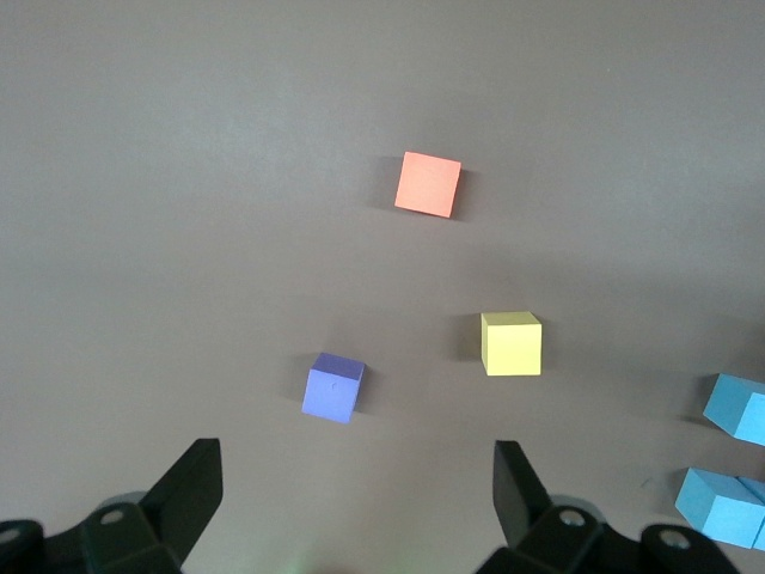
Would a left-to-right scan of this photo reach the light blue block at x=734, y=409 before the orange block at x=428, y=178?
no
If a cursor moved straight across the picture from right to left, would it pass the light blue block at x=734, y=409 before the yellow cube at x=510, y=335?
yes
If this picture were rotated 90 degrees counterclockwise, which of the light blue block at x=734, y=409 or the orange block at x=428, y=178 would be further left?
the orange block
